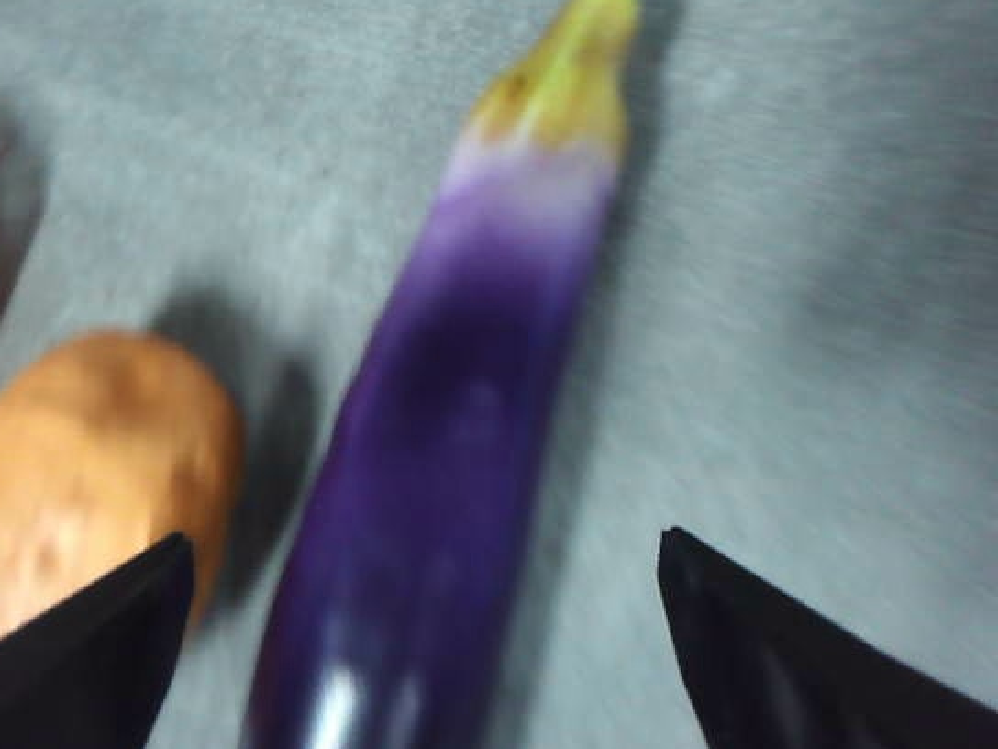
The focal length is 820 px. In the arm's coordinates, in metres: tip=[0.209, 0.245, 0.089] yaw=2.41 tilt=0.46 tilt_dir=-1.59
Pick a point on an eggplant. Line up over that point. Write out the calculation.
Eggplant: pixel (380, 647)
Where the gripper would land: (488, 510)
Offset right in the image ≈ -0.015 m
Offset up in the image ≈ -0.022 m
Image right, in the arm's axes = (cos(yaw), sin(yaw)) = (cos(2.41), sin(2.41)) = (-0.744, 0.668)
Image up, in the arm's axes = (-sin(yaw), cos(yaw)) = (-0.668, -0.744)
Move = offset right * image right + offset up * image up = -0.015 * (-0.744, 0.668) + (-0.022) * (-0.668, -0.744) = (0.026, 0.006) m
New position = tip + move = (0.209, 0.245) + (0.026, 0.006) = (0.235, 0.251) m
Distance to move = sqrt(0.026^2 + 0.006^2) = 0.027 m
Lined up to begin with (within 0.02 m)? 0.027 >= 0.02, so no
